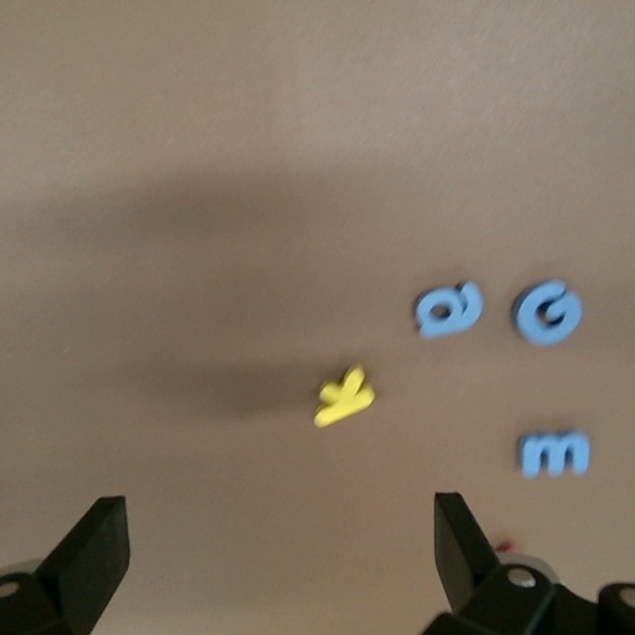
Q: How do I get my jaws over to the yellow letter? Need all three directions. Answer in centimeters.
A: right 2.9, up 0.0 and forward 12.1
